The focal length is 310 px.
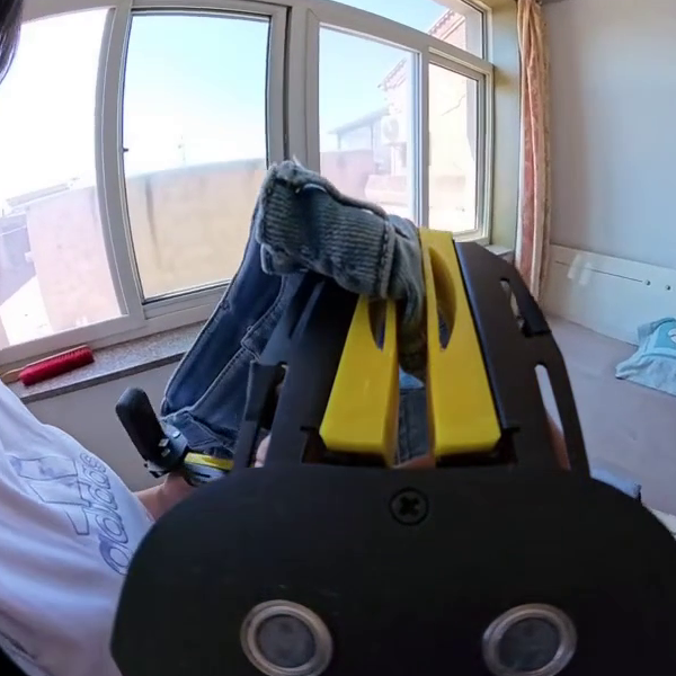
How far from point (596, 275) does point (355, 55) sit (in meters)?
2.230

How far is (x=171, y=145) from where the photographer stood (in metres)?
1.170

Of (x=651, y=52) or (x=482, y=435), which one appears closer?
(x=482, y=435)

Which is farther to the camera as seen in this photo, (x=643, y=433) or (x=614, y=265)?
(x=614, y=265)

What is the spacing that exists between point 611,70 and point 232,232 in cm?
266.0

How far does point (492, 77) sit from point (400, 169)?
1249mm

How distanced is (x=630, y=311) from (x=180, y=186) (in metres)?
2.832

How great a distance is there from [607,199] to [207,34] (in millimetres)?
2659

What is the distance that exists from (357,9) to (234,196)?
126.2 centimetres

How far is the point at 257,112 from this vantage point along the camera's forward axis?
1255 mm

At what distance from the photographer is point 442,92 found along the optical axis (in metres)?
1.614

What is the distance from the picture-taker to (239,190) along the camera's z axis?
1.379 m

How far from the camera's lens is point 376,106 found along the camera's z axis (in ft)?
4.801

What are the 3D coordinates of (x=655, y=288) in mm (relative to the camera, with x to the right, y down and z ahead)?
(2092, -218, 1358)

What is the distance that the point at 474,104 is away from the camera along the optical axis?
176.1cm

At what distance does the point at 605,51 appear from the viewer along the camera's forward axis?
3.155ft

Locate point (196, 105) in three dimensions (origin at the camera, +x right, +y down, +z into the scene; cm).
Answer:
(-72.0, -98.6, 113.3)

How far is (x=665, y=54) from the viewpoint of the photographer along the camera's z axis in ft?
2.071

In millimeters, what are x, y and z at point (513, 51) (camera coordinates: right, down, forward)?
(1195, -2113, 1410)

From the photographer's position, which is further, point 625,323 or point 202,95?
point 625,323

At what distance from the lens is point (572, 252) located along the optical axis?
183.7 cm
